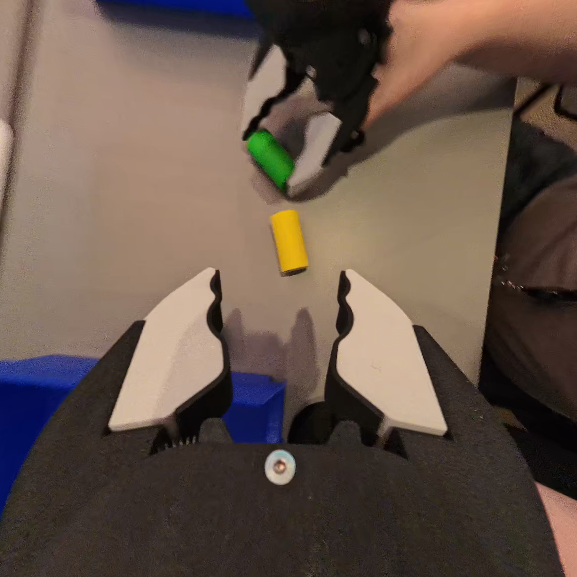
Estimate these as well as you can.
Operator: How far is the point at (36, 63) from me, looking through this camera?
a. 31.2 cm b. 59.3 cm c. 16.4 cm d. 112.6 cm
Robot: a
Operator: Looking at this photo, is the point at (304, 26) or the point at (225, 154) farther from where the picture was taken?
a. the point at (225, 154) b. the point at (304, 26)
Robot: a
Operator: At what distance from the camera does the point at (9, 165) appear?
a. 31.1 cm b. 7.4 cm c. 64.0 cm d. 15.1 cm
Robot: a
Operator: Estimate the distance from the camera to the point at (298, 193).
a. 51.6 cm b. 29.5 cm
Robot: b
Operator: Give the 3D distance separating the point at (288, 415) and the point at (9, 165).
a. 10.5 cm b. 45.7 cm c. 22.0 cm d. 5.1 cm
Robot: b
